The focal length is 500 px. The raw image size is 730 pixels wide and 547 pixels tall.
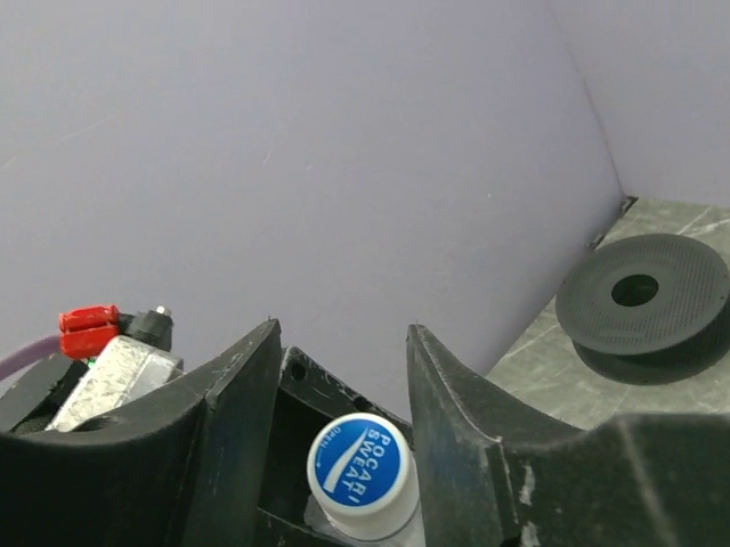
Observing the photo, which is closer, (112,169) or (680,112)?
(112,169)

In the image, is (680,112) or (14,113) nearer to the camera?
(14,113)

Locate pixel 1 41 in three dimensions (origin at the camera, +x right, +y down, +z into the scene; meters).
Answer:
(-0.333, -0.212, 0.444)

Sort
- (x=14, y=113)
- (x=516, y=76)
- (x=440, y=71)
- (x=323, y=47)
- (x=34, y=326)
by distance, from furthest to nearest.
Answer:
(x=516, y=76), (x=440, y=71), (x=323, y=47), (x=34, y=326), (x=14, y=113)

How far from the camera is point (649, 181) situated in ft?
2.614

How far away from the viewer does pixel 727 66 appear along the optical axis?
0.584 meters

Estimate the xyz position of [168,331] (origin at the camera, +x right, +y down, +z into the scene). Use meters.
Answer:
(-0.070, 0.020, 0.175)

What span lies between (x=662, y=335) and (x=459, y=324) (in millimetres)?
268

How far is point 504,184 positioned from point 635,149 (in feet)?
0.762

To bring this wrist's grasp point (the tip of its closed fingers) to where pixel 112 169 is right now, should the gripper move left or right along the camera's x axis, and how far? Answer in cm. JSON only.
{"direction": "left", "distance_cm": 25.2}

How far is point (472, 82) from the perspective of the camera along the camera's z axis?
0.668 metres

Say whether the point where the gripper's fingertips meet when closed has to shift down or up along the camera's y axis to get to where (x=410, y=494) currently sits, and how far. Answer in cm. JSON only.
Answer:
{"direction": "down", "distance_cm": 4.1}

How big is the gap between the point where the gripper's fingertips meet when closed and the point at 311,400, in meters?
0.067

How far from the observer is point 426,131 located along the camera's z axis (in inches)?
25.65

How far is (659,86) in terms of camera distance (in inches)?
26.22

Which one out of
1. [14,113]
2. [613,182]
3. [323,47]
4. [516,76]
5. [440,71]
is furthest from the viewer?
[613,182]

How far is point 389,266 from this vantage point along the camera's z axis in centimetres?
66.8

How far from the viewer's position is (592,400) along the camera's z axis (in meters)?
0.629

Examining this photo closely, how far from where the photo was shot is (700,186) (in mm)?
730

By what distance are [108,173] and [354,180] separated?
276mm

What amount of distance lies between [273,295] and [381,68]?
1.009ft

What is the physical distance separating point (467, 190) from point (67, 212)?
1.618 feet

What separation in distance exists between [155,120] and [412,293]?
1.269ft

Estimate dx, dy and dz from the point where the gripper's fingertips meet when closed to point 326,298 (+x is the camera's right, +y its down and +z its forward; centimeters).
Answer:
(-4.2, 1.3, 48.7)

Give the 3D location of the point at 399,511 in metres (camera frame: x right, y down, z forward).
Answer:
(0.009, 0.064, 0.134)

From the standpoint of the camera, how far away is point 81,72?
47.5 cm

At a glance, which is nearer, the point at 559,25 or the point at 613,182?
the point at 559,25
